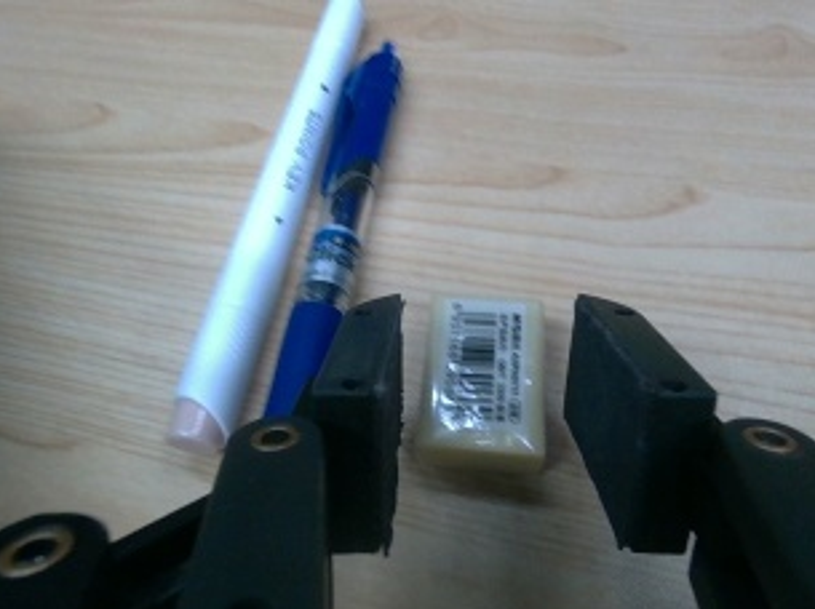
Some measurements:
Input: Do you have the blue pen in sight? Write 1 for yes and 0 for no.
Output: 1
Input: Locate a white pen and estimate the distance from the camera (millimeters).
Output: (x=273, y=212), 133 mm
Input: Give the pixel coordinates of an eraser.
Output: (x=484, y=383)
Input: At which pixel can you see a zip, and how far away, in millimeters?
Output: Not found.
